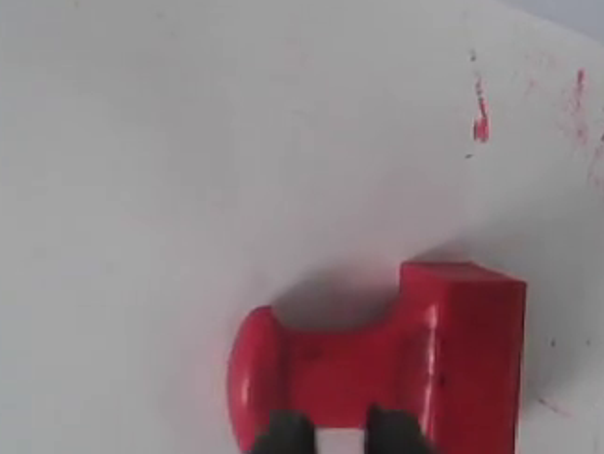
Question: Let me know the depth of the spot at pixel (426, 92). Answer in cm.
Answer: 18.0

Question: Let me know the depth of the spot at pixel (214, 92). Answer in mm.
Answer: 162

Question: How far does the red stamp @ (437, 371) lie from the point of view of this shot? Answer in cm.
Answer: 16.4

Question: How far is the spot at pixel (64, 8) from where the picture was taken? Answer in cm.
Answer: 15.1

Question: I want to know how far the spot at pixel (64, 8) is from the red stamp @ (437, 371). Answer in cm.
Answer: 8.9

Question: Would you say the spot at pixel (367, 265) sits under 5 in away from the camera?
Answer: nope

